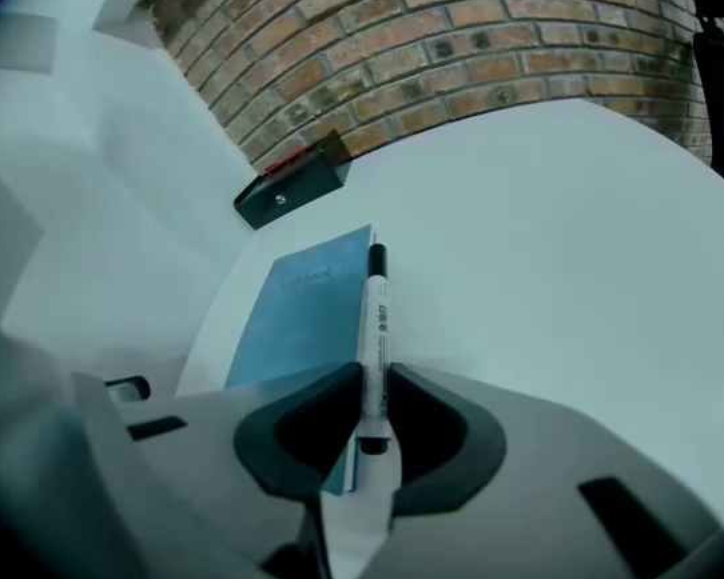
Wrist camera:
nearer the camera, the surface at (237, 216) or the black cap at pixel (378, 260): the black cap at pixel (378, 260)
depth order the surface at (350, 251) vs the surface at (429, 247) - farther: the surface at (350, 251)
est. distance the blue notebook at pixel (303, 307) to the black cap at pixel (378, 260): 7.9 cm
